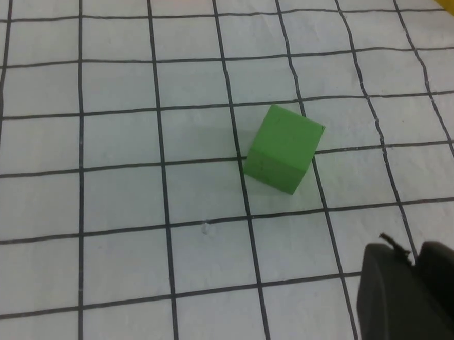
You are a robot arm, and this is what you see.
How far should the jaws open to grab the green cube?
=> 3.4 cm.
